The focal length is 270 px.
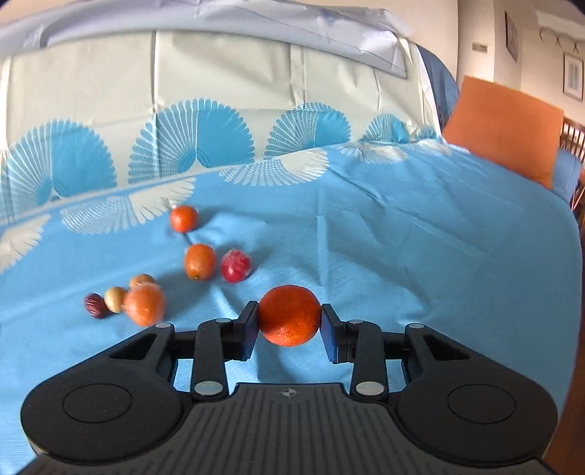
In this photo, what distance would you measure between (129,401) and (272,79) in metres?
0.63

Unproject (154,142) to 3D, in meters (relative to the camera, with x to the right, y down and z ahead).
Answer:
(-0.254, -0.191, 0.440)

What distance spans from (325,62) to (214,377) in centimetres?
72.4

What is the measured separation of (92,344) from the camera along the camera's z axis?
184mm

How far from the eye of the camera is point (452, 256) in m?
0.31

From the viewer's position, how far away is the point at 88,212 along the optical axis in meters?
0.37

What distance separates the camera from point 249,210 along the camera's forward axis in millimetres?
379

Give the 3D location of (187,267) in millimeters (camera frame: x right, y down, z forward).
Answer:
(-104, 23, 262)

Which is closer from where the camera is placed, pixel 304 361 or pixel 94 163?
pixel 304 361

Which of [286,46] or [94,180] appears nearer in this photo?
[94,180]

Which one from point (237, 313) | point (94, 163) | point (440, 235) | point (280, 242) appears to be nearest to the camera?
point (237, 313)

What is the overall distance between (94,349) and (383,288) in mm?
277

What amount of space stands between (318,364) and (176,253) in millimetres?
203

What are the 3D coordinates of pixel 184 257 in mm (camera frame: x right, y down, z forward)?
(-111, 12, 272)

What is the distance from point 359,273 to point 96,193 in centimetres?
46.0

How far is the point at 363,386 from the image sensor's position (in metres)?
0.06

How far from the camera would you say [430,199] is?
1.466 feet

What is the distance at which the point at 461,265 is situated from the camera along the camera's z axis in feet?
0.95

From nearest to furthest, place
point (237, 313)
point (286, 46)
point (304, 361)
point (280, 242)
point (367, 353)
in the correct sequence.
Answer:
point (367, 353) < point (304, 361) < point (237, 313) < point (280, 242) < point (286, 46)

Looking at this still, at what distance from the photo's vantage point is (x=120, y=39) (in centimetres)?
32.3

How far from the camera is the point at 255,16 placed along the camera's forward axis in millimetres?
435

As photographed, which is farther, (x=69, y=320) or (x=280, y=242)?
(x=280, y=242)

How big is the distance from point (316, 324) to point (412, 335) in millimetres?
54
